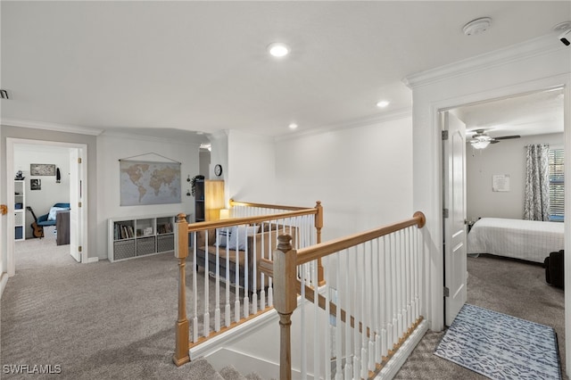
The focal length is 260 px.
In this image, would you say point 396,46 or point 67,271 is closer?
point 396,46

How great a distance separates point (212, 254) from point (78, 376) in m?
1.82

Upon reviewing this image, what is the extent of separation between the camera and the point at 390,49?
1990 mm

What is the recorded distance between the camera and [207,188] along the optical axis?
473 cm

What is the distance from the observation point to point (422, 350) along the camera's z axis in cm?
208

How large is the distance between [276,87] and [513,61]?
6.57 ft

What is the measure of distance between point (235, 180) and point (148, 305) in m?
2.55

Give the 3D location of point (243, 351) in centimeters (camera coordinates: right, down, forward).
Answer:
(-39, 148, 236)

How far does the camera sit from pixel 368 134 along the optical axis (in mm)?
4035

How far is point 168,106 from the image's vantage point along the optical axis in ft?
11.0

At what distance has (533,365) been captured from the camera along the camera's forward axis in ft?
6.23

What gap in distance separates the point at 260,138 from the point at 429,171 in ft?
11.7

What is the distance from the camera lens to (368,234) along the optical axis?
166 cm

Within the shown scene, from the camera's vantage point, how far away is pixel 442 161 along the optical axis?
2.42 metres

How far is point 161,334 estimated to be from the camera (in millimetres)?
2330

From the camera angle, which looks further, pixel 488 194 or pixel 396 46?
pixel 488 194

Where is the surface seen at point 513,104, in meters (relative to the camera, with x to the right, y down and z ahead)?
(2.92, -1.09, 3.32)

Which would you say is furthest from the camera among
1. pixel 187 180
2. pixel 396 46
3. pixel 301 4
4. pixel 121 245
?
pixel 187 180

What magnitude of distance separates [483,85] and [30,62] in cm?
370

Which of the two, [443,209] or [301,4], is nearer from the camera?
[301,4]

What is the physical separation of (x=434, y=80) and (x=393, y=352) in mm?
2315

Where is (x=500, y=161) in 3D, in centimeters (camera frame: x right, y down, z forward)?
(491, -64, 592)

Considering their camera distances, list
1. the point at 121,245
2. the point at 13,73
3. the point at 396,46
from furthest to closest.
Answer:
1. the point at 121,245
2. the point at 13,73
3. the point at 396,46
